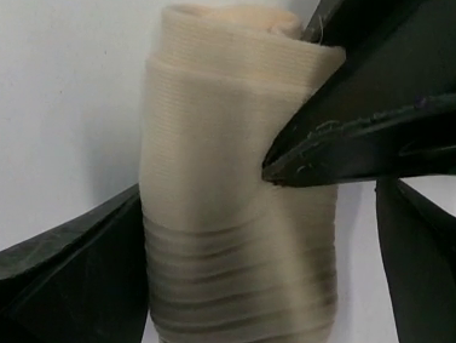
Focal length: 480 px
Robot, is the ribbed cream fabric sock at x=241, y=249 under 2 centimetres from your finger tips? no
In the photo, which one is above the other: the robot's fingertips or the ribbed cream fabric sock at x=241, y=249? the robot's fingertips
